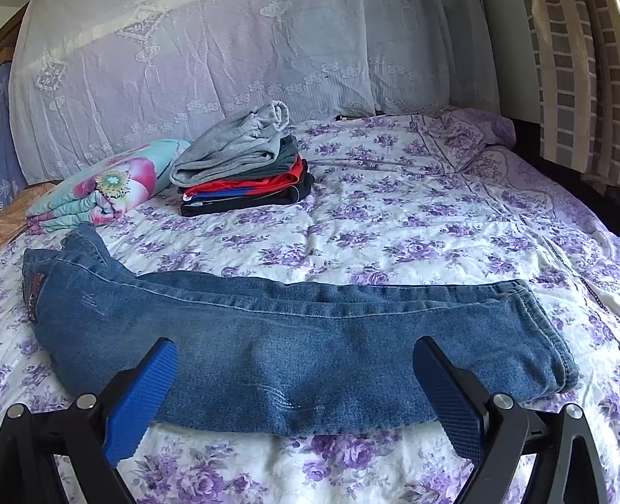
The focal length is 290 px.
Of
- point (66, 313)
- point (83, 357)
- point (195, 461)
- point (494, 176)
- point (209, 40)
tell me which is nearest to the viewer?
point (195, 461)

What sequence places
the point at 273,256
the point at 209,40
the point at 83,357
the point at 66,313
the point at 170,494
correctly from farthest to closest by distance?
the point at 209,40
the point at 273,256
the point at 66,313
the point at 83,357
the point at 170,494

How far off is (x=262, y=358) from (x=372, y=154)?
2.140ft

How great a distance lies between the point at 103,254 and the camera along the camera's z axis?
30.2cm

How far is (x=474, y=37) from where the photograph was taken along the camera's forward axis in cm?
64.0

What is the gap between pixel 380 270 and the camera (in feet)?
1.048

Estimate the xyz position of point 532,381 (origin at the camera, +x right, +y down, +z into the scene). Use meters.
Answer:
(0.143, 0.081, 0.133)

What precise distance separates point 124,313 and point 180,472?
0.165 metres

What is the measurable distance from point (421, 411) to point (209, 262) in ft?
0.997

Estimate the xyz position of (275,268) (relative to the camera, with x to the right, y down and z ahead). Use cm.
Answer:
(-4.1, 1.9, 34.0)

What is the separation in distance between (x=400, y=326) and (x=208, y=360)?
15.0cm

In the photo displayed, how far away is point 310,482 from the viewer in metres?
0.130

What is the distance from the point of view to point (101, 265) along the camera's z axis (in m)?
0.274

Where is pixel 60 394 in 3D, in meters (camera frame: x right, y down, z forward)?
(-0.220, 0.126, 0.165)

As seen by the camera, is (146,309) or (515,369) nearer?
(515,369)

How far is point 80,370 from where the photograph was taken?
0.168 metres

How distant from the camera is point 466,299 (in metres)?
0.246

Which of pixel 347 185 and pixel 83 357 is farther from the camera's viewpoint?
pixel 347 185

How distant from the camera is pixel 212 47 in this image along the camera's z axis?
0.725 m

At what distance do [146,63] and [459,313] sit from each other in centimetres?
108.5

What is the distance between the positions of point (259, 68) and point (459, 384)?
92.2 centimetres

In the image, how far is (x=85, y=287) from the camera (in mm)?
241

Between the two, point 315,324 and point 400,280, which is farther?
point 400,280
